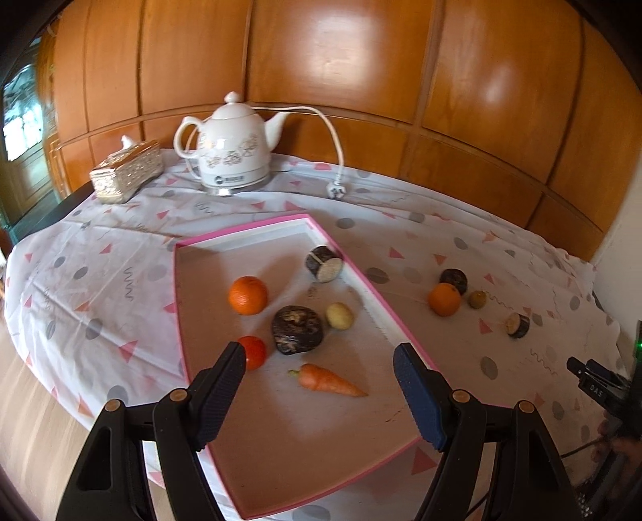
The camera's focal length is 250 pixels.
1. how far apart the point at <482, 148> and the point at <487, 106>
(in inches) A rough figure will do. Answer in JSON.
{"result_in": 4}
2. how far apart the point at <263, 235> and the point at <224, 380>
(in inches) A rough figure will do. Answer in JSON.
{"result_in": 10}
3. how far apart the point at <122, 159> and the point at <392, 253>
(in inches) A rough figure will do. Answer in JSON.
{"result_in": 23}
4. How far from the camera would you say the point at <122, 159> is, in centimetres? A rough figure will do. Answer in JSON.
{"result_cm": 36}
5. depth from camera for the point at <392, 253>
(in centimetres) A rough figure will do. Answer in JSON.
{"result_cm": 34}
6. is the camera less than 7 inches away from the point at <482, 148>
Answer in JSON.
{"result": false}
